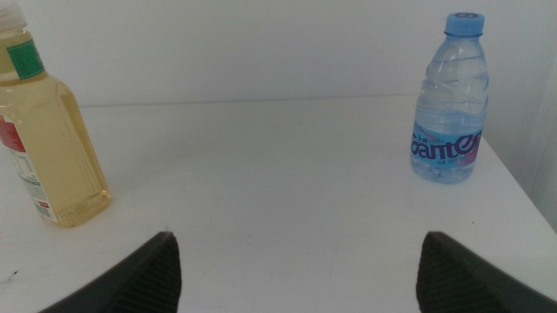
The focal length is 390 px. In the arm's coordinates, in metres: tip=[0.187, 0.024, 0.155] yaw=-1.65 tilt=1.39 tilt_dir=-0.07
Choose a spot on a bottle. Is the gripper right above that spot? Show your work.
Bottle: at (451, 104)
Spot straight below the gripper: below the image
Offset right in the image ≈ 0.150 m
Offset up in the image ≈ 0.255 m
Image right, in the arm's axes = (cos(yaw), sin(yaw)) = (cos(-1.65), sin(-1.65)) = (-0.079, -0.997)
Image up, in the arm's axes = (-sin(yaw), cos(yaw)) = (0.997, -0.079)
Move = offset right × image right + offset up × image up = 0.150 × (-0.079, -0.997) + 0.255 × (0.997, -0.079) = (0.242, -0.170) m
New position = tip + move = (0.187, 0.024) + (0.242, -0.170) = (0.429, -0.146) m
Distance to move = √(0.242² + (-0.170)²) = 0.296 m
Lined up (within 0.02 m)? 0.296 ≥ 0.02, so no
